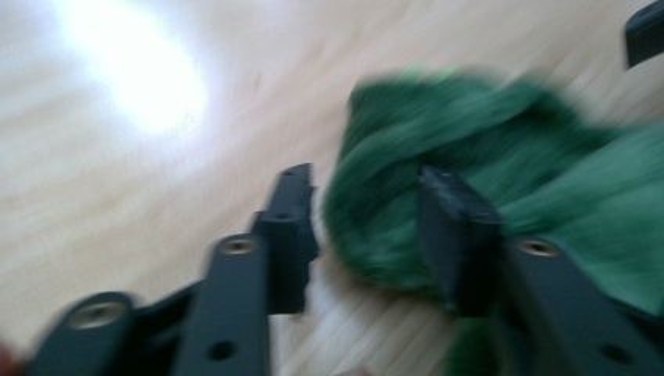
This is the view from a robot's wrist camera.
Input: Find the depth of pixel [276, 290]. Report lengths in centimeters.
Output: 8.0 centimeters
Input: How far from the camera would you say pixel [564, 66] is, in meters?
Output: 0.283 meters
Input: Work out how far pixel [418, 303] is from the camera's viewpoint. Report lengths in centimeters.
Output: 13.1 centimeters
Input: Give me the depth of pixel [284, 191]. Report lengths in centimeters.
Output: 9.3 centimeters
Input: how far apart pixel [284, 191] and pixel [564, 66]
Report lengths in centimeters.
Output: 30.1 centimeters
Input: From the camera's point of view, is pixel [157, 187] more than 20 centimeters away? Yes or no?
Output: No
